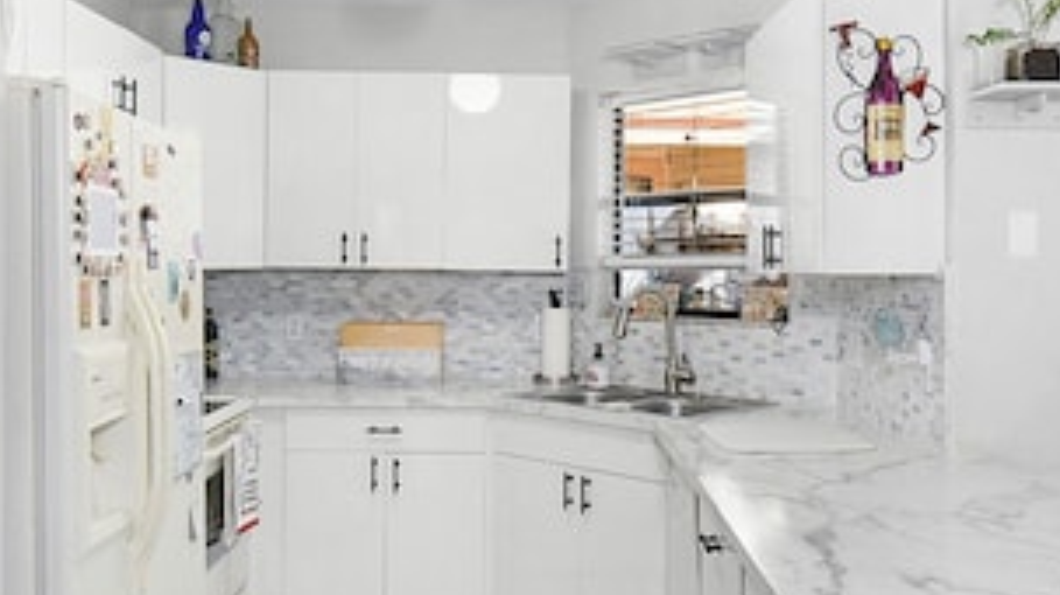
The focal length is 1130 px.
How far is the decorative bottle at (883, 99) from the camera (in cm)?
277.0
